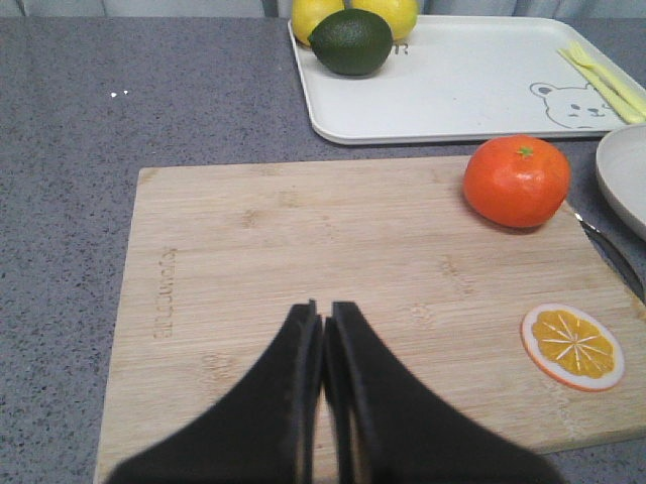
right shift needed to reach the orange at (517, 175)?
yes
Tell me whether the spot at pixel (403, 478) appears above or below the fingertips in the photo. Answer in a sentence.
In the photo, the spot at pixel (403, 478) is below the fingertips.
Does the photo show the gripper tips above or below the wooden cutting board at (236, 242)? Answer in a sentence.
The gripper tips appear below the wooden cutting board at (236, 242) in the photo.
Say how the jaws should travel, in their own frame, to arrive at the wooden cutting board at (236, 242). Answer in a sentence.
Move the gripper 0.055 m left, 0.058 m down and 0.211 m forward.
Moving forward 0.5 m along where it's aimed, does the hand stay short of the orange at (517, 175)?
no
